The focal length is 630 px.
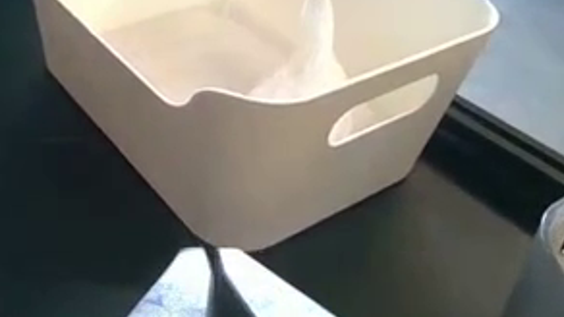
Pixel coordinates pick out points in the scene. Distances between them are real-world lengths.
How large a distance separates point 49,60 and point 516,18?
2.316 m

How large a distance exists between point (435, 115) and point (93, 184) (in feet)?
0.489

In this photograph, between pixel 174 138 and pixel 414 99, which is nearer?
pixel 174 138

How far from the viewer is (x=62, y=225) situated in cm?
25.2

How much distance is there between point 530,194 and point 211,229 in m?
0.152

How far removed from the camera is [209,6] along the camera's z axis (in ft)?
1.294

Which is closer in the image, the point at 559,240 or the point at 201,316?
the point at 201,316

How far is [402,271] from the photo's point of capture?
270mm

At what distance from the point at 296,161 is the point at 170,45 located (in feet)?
0.533

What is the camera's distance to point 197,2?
1.287 feet

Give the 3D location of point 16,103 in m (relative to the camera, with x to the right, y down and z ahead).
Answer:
(-0.135, -0.028, 0.304)

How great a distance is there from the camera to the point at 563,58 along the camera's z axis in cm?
221.8

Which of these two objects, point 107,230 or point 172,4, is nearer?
point 107,230

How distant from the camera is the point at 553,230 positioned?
179 mm

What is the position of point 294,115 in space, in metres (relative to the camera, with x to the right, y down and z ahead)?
(0.003, -0.014, 0.208)

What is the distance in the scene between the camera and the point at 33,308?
0.219 meters

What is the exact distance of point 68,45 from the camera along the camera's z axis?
0.283 meters

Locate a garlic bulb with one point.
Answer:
(306, 51)
